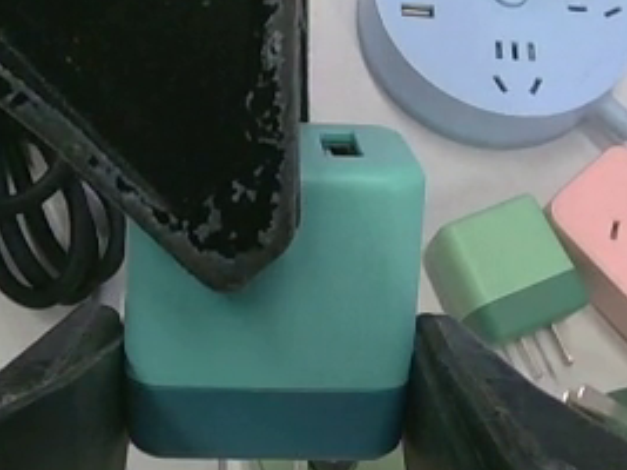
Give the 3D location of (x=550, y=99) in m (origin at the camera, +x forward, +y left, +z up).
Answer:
(0.342, -0.087, 0.050)

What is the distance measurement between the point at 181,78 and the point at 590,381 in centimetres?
27.4

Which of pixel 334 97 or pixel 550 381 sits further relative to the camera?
pixel 334 97

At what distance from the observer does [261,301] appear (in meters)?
0.123

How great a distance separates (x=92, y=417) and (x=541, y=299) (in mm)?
231

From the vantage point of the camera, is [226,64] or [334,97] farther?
[334,97]

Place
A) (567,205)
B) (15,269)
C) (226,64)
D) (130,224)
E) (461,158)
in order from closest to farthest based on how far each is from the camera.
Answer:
(226,64), (130,224), (15,269), (567,205), (461,158)

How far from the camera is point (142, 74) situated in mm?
101

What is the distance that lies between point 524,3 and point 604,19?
1.25 inches

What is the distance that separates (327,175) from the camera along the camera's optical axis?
0.119 meters

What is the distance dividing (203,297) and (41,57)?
0.039 meters

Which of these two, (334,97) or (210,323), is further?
(334,97)

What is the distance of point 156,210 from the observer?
108 mm

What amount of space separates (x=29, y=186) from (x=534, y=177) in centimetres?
19.1

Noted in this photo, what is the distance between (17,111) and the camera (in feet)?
0.332

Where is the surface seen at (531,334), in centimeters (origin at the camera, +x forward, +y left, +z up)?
(34.0, -7.9, -3.6)

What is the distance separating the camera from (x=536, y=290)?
12.60 inches

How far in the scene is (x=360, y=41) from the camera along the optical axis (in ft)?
1.214

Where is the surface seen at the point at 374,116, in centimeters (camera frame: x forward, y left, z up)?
(36.2, -2.4, 4.7)

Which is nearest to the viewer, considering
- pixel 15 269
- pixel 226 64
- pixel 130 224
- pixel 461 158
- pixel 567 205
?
pixel 226 64

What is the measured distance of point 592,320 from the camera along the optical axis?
34.6 cm

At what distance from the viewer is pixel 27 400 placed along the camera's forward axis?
99 millimetres

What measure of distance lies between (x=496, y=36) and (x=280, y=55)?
0.261m
